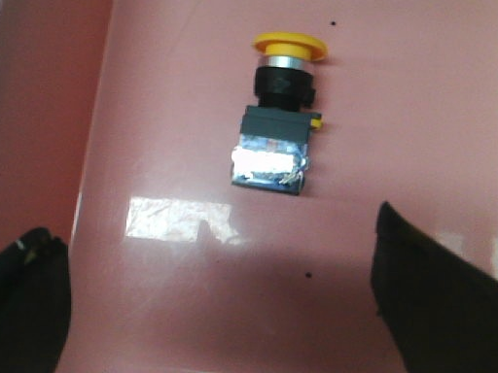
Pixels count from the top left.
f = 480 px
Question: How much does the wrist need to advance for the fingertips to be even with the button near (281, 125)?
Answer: Something like 12.2 centimetres.

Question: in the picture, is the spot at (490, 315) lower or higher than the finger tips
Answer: The spot at (490, 315) is lower in the picture.

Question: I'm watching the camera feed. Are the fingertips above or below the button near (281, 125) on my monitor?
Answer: The fingertips appear below the button near (281, 125) in the photo.

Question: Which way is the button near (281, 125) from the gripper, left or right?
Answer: For the button near (281, 125), it's right.

